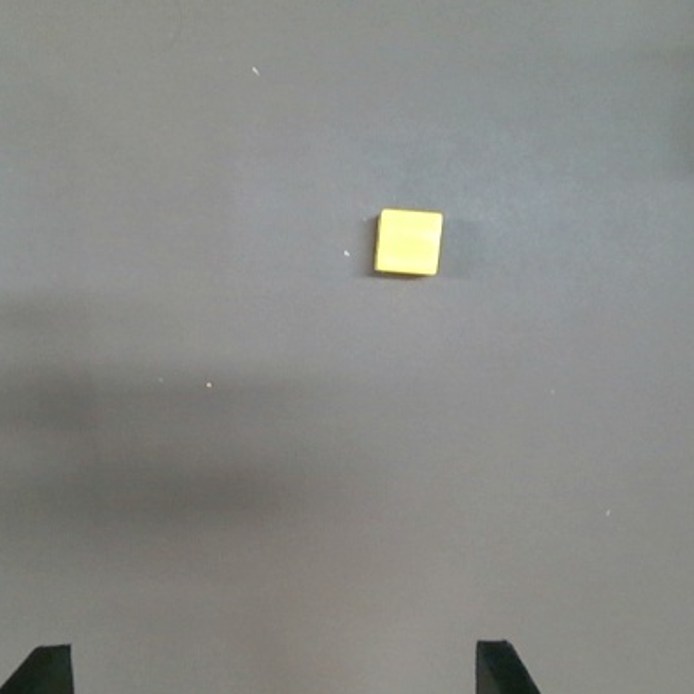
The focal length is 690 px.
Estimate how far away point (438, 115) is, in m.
0.58
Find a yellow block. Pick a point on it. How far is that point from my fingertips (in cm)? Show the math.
Where the fingertips would meet: at (275, 655), depth ≈ 16.4 cm
Yellow block: at (408, 246), depth ≈ 55.9 cm
Forward = object depth - fingertip depth = 55.9 - 16.4 = 39.5 cm
Right of the fingertips ≈ 8.3 cm
Down from the fingertips ≈ -19.1 cm
Distance = √(forward² + right² + down²) = √(39.5² + 8.3² + (-19.1)²) = 44.7 cm
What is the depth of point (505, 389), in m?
0.62
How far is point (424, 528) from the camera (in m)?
0.65
